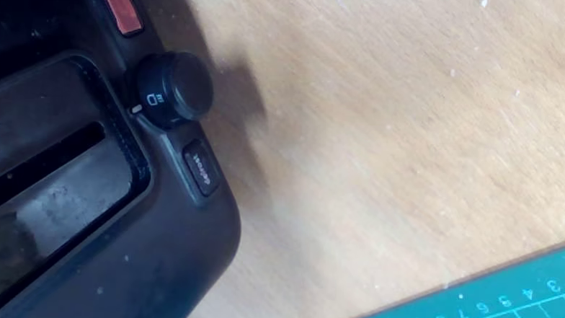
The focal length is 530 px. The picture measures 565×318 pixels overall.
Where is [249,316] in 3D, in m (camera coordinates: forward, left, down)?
(0.423, 0.027, 0.126)

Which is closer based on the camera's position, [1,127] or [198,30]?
[1,127]

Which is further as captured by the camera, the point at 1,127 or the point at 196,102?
the point at 196,102

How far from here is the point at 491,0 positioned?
24.9 cm

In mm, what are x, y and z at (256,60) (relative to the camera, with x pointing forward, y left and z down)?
(317, 16, -58)

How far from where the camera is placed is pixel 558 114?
10.08 inches

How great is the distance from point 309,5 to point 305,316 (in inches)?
8.90

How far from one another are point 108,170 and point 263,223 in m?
0.142

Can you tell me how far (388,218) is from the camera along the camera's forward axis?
1.061 ft

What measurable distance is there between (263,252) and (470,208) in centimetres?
15.2

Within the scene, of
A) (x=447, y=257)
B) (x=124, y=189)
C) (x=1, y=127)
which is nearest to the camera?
(x=1, y=127)

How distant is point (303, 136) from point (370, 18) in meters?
0.082

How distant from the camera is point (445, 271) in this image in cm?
32.2

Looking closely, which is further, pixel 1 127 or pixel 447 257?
pixel 447 257

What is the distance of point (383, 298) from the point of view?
35.4 centimetres

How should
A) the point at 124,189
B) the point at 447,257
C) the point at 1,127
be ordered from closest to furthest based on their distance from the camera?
the point at 1,127 < the point at 124,189 < the point at 447,257

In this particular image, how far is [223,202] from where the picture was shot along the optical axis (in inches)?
12.41

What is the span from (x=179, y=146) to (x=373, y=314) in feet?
0.598

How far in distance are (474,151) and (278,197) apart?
131 millimetres

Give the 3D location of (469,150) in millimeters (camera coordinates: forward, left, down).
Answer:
(283, -99, -5)

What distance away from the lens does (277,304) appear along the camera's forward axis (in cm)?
40.3

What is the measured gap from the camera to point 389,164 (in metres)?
0.307

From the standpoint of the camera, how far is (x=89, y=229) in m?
0.239
